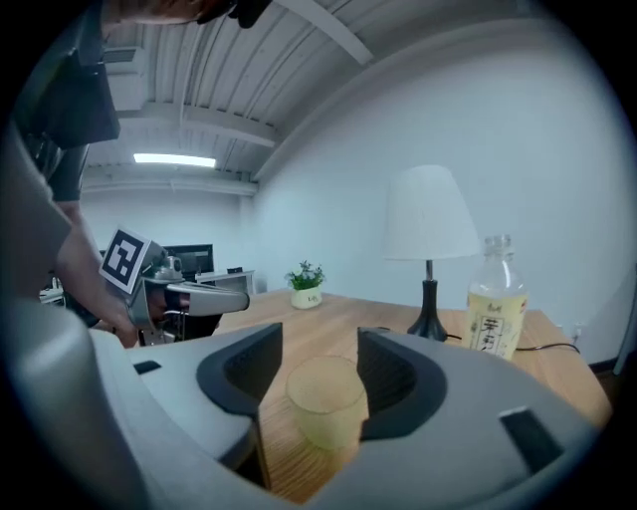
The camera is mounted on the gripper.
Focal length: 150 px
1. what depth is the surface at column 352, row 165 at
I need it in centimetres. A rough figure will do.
Roughly 103 centimetres.
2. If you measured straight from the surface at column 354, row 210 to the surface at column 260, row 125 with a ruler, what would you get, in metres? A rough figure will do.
Roughly 1.69 metres.
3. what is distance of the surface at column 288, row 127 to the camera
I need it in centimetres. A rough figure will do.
Roughly 148 centimetres.
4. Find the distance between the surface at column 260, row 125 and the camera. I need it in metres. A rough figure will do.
Roughly 1.52 metres.
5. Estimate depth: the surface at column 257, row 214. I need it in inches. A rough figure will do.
Roughly 97 inches.
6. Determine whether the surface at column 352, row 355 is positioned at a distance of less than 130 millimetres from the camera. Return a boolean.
False
